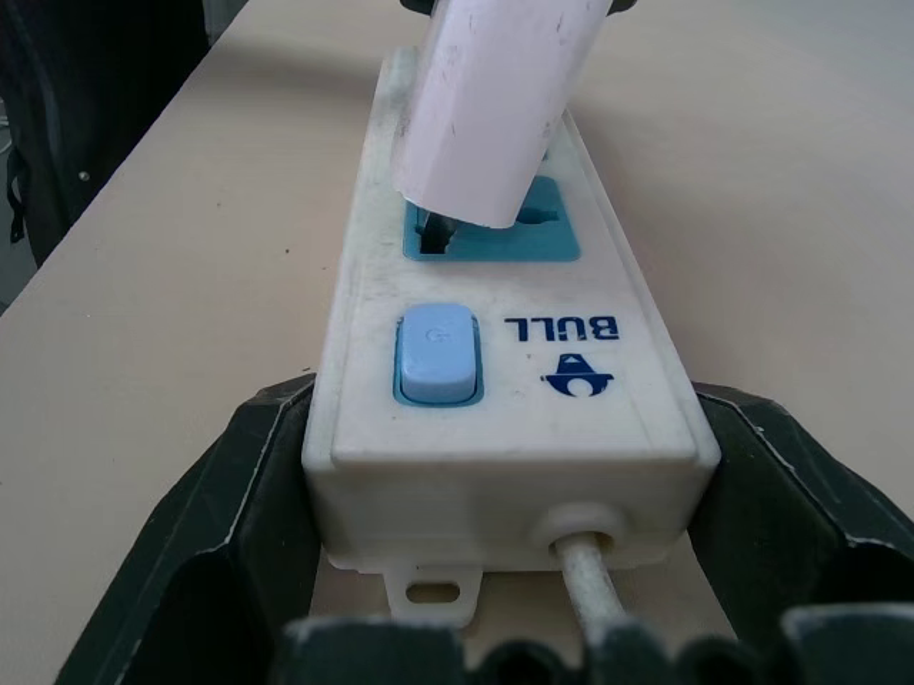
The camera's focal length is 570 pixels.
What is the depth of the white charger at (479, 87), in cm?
8.7
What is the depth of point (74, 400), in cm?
11.1
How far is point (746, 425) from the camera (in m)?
0.072
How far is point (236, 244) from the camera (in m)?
0.154
